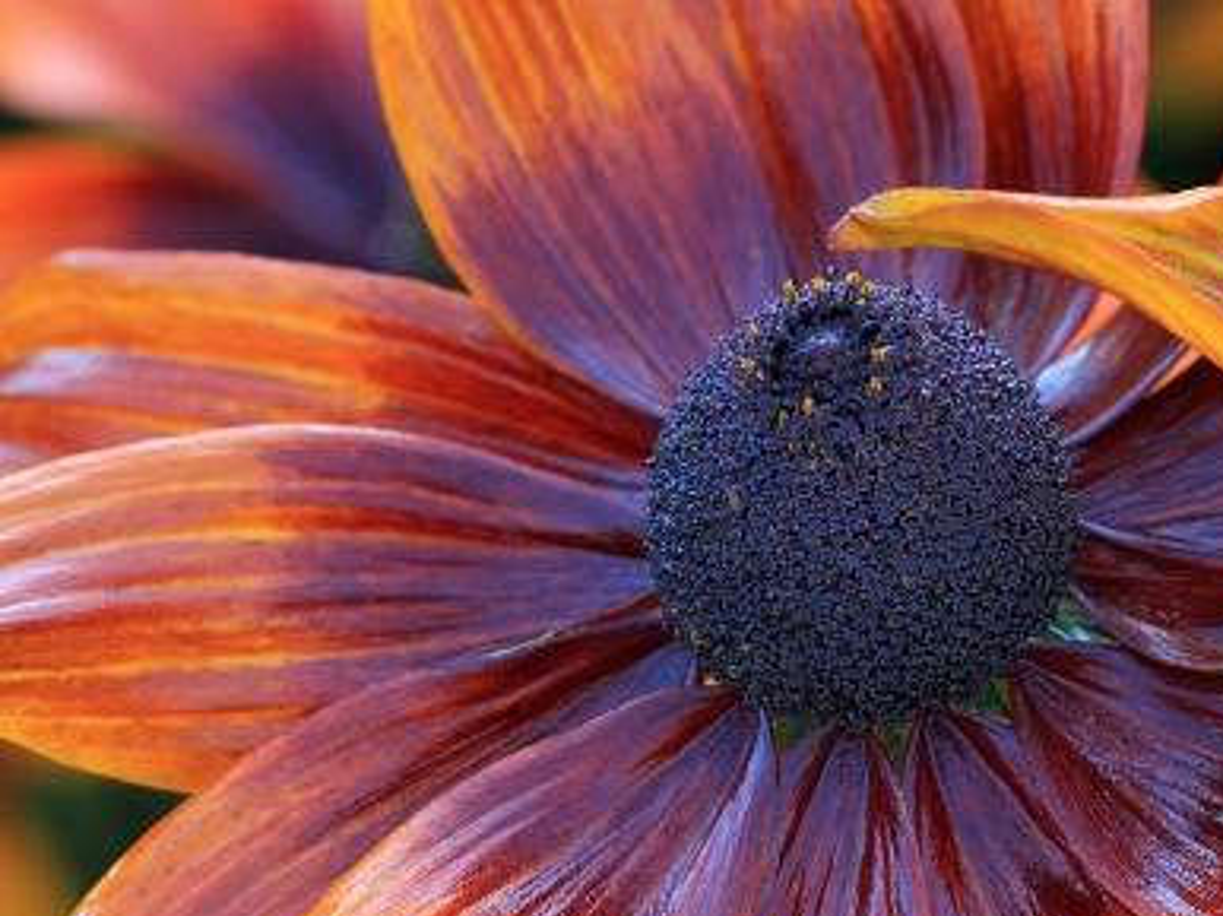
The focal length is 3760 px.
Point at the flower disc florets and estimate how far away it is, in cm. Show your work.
Pixel: (860, 508)
Opposite edges: (853, 724), (863, 283)
Apparent size = √((863 - 853)² + (724 - 283)²) = 441 px
Actual size ≈ 1.9 cm
Distance from the camera = focal length · actual size / apparent size = 3760 · 1.9 / 441 = 16.2 cm
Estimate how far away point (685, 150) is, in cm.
18.2
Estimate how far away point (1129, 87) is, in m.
0.172
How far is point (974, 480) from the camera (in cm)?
16.1
